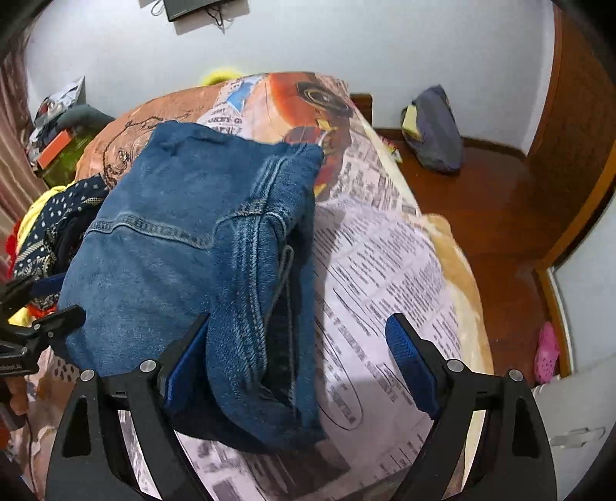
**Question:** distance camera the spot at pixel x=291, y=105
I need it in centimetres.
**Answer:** 44 cm

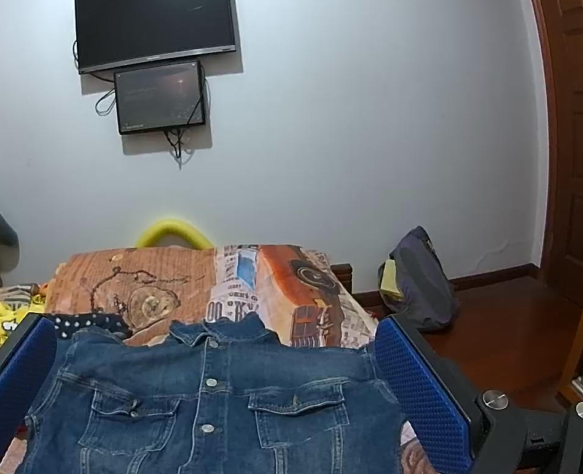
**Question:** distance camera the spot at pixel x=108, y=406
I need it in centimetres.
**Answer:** 46 cm

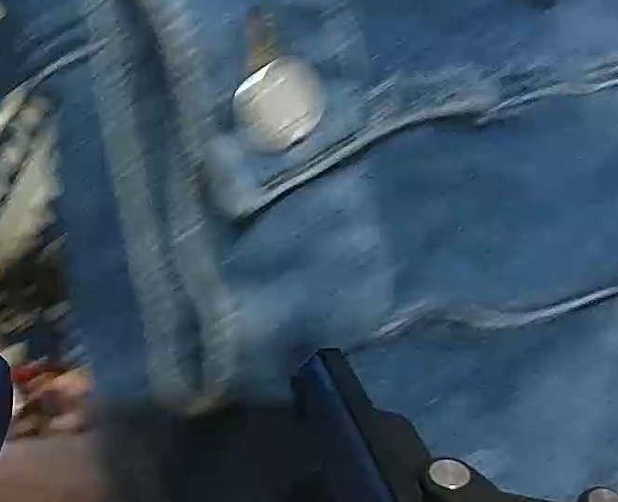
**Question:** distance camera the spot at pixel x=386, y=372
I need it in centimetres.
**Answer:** 15 cm

